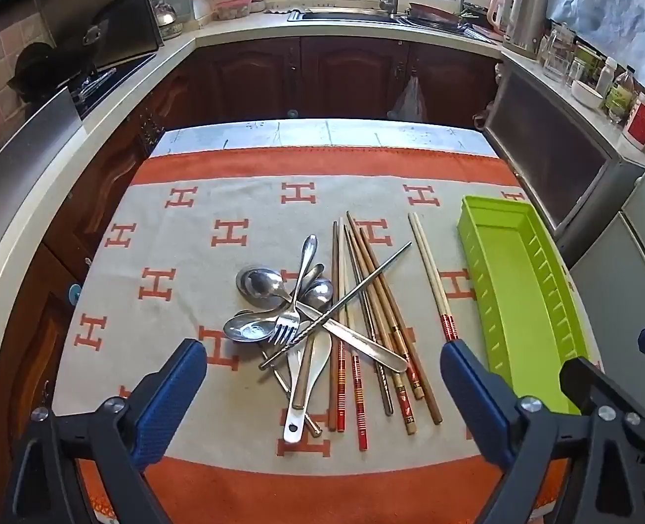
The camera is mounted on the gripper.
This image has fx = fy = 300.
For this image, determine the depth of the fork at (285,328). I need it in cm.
28.0 centimeters.

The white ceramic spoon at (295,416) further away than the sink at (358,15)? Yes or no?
No.

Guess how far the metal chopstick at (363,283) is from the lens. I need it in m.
0.318 meters.

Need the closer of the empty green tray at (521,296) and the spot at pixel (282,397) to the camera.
The spot at pixel (282,397).

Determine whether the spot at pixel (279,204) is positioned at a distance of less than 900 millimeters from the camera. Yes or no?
Yes.

